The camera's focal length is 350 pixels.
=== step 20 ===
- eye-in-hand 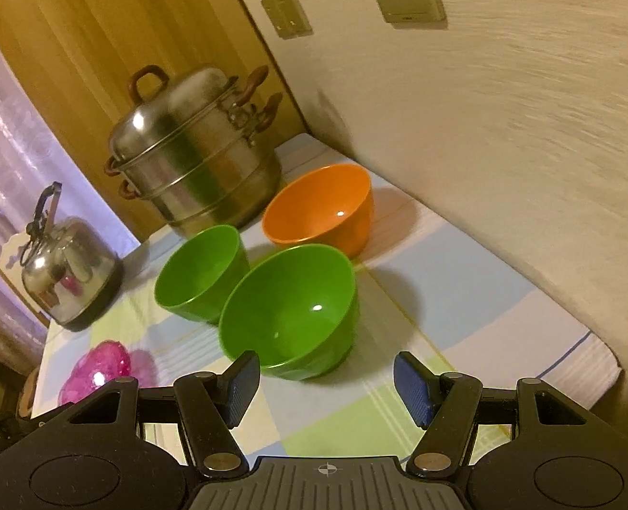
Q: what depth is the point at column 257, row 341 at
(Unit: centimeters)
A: 37.6
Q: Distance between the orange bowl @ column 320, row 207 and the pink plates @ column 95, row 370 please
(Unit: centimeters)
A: 45.4
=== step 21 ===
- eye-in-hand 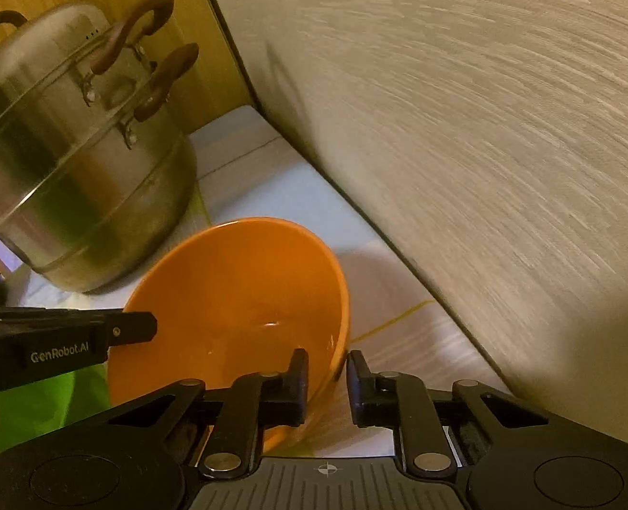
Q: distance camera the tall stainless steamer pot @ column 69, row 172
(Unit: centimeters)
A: 25.5
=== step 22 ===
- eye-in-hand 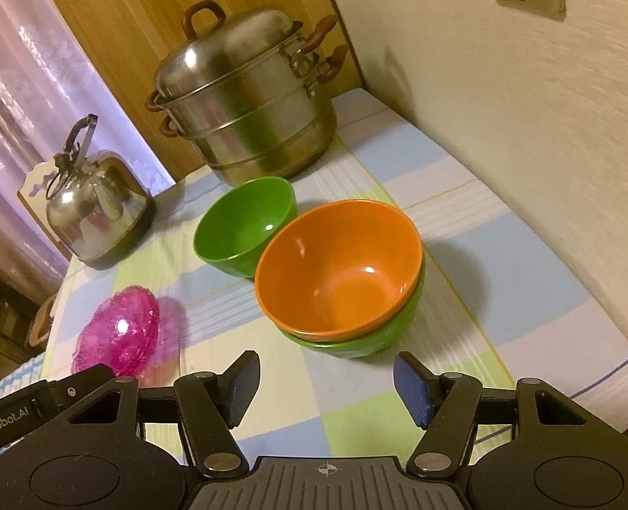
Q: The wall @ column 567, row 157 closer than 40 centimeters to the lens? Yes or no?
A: Yes.
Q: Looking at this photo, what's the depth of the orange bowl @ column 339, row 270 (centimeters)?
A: 38.6
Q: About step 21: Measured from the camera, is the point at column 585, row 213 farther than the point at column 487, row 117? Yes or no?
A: No.
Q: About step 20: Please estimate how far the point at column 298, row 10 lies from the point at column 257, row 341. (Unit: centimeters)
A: 46.7
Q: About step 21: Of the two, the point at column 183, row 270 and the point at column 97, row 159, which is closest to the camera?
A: point at column 183, row 270
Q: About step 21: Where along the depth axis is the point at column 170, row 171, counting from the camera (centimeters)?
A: 34.7
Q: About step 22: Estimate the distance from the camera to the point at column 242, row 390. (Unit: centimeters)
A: 10.7
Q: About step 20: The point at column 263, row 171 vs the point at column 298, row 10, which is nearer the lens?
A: point at column 298, row 10
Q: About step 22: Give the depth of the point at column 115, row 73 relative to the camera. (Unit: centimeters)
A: 61.9
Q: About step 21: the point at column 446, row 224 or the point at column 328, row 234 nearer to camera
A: point at column 446, row 224
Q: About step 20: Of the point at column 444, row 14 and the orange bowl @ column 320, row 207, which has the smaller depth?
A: point at column 444, row 14
